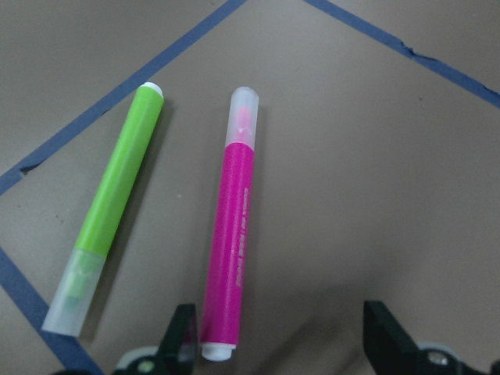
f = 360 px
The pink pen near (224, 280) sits 3.0 centimeters from the gripper's fingertips.
